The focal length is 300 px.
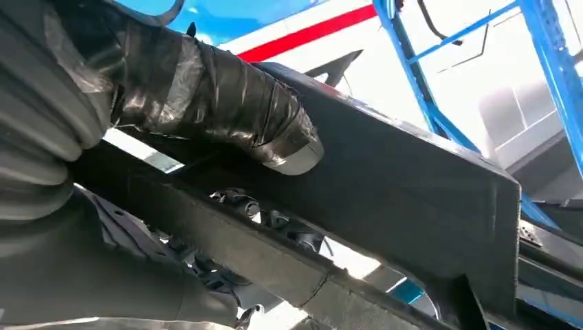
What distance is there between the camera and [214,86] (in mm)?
87

